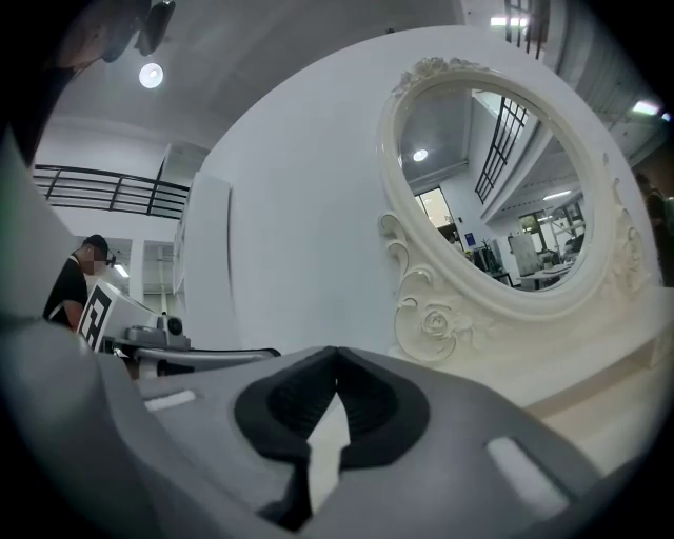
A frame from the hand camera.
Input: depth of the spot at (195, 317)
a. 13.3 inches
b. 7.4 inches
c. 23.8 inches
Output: c
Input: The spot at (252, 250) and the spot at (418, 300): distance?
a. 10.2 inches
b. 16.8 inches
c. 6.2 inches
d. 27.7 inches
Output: d
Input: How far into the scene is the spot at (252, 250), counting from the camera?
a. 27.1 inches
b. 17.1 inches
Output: a
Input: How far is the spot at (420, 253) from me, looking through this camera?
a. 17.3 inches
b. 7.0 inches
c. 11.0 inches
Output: c
